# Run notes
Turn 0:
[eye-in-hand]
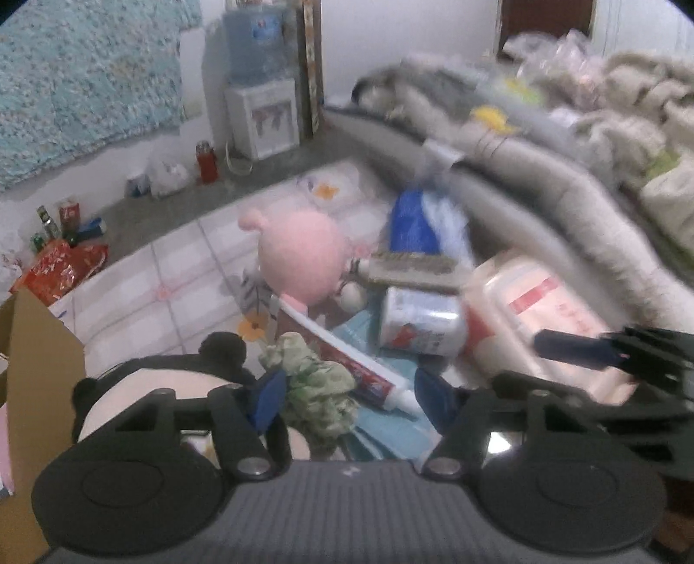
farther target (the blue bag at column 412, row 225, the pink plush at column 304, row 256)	the blue bag
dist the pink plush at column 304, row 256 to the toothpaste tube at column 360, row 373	113 mm
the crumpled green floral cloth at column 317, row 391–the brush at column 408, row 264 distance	125 mm
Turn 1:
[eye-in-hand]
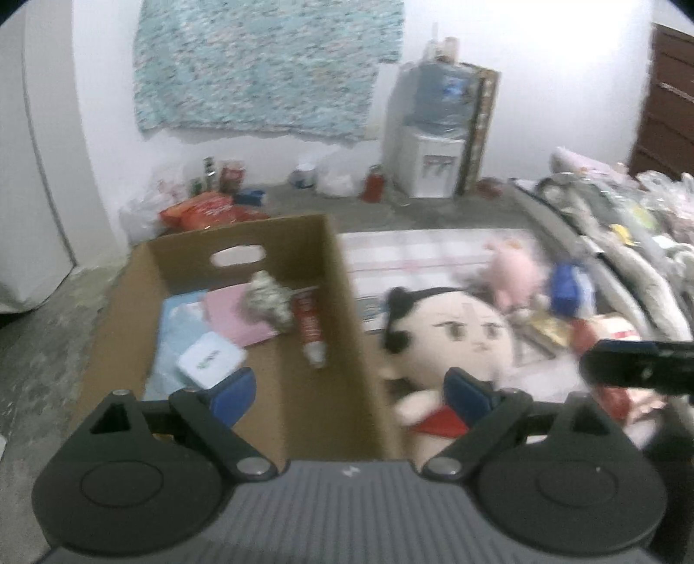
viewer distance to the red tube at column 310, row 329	417 mm
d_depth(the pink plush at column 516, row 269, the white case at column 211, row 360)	141 mm
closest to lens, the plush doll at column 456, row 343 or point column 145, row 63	the plush doll at column 456, row 343
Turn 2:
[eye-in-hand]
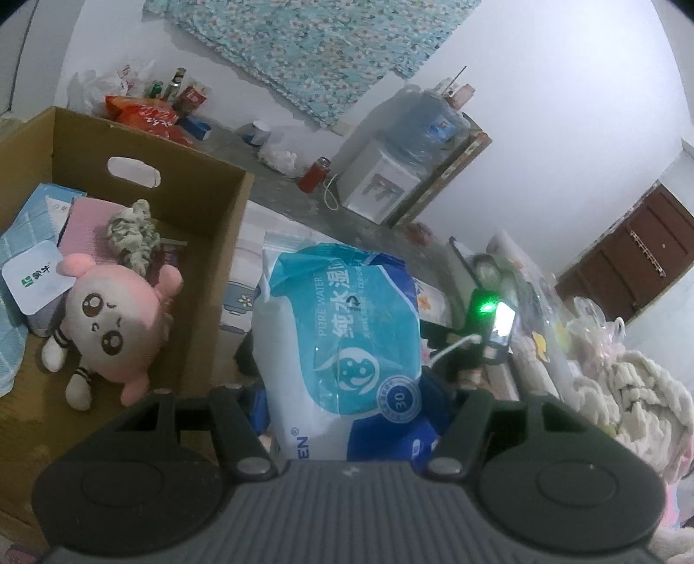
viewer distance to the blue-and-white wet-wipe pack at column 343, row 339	121 mm
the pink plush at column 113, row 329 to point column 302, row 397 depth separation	64 mm
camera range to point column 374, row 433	111 mm
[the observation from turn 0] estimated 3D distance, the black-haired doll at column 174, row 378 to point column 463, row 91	445 mm
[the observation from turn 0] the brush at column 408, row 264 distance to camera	259 mm
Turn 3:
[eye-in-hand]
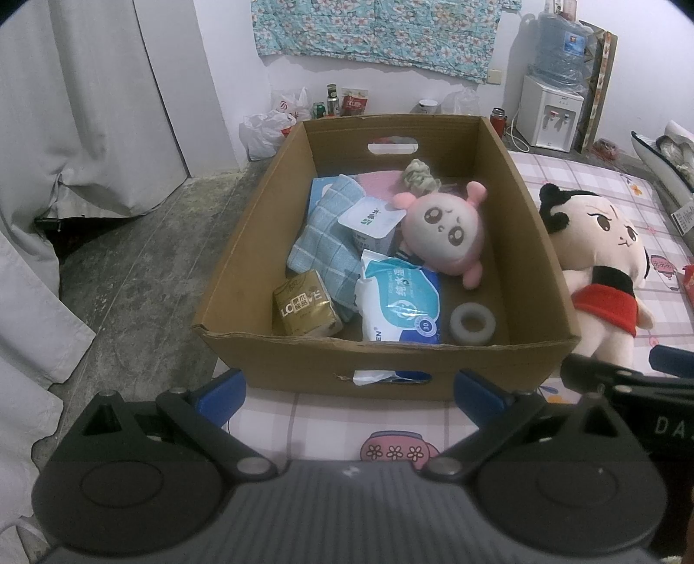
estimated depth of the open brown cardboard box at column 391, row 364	222 mm
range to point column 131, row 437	60 mm
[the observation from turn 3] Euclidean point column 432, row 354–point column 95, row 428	189 mm
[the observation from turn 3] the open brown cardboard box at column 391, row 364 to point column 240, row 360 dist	118 mm
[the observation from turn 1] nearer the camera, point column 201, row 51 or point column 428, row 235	point column 428, row 235
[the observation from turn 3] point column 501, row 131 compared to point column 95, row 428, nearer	point column 95, row 428
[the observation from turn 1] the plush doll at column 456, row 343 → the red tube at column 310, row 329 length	193 mm
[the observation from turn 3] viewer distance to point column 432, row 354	206 mm
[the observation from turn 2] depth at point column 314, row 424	108 mm
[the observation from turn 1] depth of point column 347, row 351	329 mm
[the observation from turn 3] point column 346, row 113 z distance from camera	1567 mm
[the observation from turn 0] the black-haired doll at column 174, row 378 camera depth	166 mm
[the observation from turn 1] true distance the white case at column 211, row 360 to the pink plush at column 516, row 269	433 mm
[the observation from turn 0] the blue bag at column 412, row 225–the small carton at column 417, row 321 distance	129 mm
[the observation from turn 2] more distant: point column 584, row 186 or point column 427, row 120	point column 584, row 186
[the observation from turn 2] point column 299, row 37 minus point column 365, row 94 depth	-279 mm
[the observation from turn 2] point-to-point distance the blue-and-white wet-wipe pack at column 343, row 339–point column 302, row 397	26 mm
